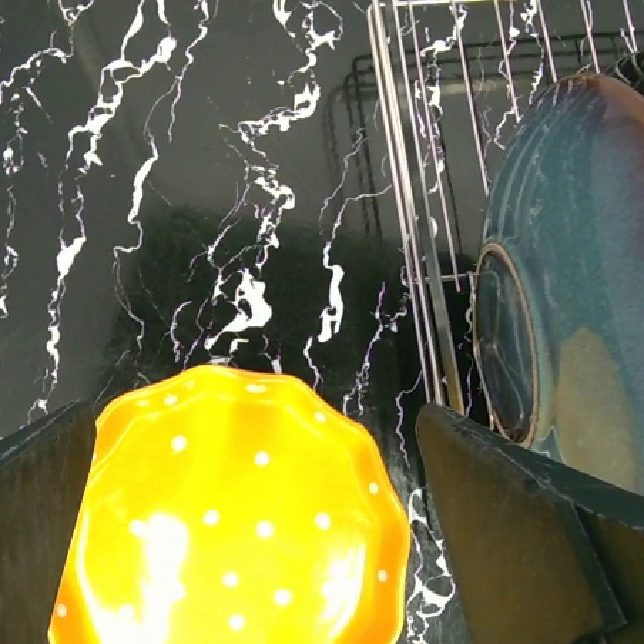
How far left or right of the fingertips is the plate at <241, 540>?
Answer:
About 0.5 inches to the left.
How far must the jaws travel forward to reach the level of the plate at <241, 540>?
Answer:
Looks like 1.3 inches.
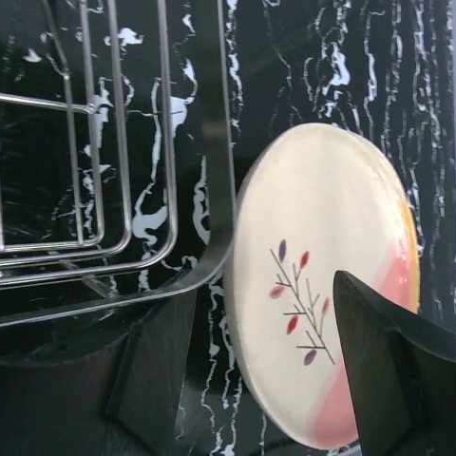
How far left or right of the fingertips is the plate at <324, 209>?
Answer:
About 1.6 inches to the right.
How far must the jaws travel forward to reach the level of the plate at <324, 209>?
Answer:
Looks like 3.5 inches.
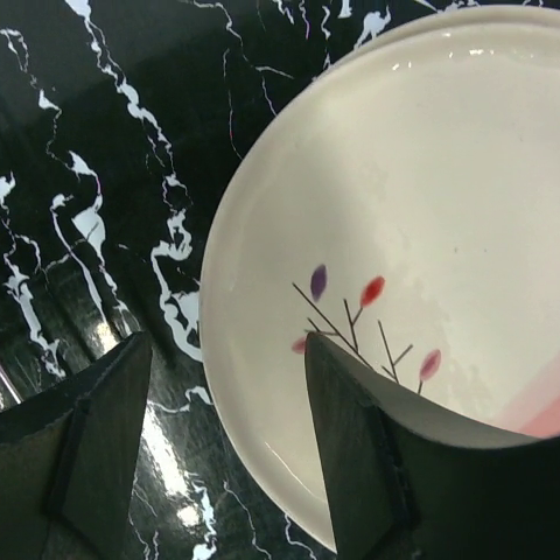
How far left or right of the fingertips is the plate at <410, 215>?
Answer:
About 3.2 inches to the right.
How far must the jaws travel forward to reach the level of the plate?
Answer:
Looks like 2.8 inches.
